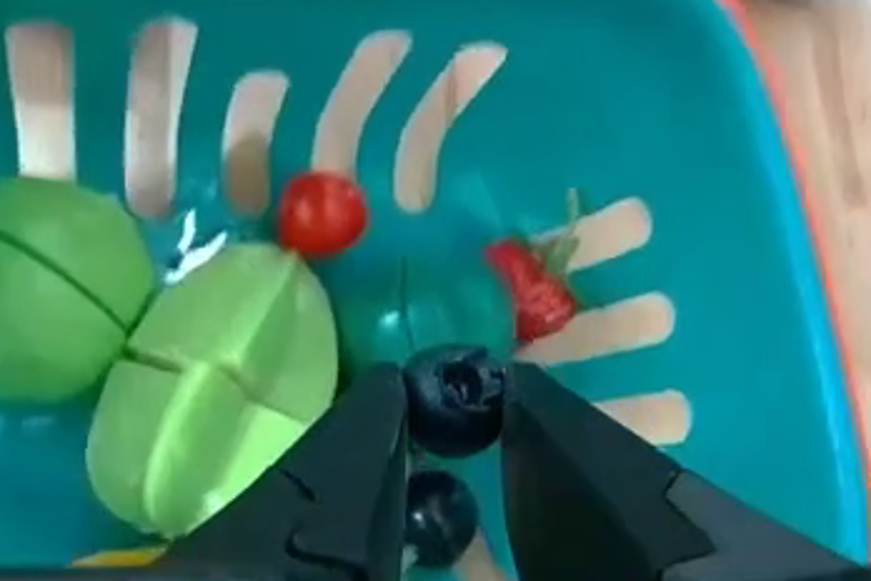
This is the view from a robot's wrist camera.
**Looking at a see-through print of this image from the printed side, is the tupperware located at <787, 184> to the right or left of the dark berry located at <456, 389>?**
right

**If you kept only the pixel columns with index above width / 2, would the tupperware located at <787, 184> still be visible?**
yes

